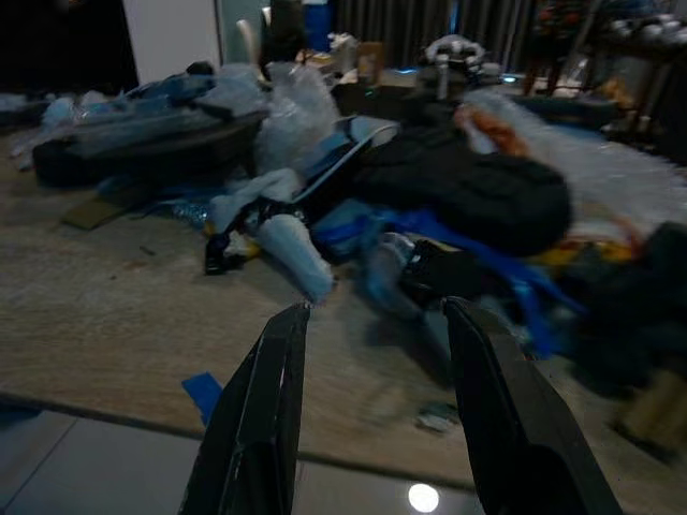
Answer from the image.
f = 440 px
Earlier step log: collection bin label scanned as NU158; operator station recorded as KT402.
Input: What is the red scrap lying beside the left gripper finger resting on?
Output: The scrap is blue, not red; it rests on a wood-toned surface.
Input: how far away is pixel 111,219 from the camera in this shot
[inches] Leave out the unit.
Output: 16.7
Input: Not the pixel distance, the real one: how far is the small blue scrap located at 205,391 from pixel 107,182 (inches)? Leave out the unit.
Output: 12.6
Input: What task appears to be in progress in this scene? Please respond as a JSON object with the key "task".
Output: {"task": "possibly picking up or clearing items from a cluttered surface with a two-fingered gripper"}
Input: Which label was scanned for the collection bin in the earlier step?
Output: The collection bin label was scanned as NU158.
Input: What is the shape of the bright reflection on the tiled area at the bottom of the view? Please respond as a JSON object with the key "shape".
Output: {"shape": "round"}
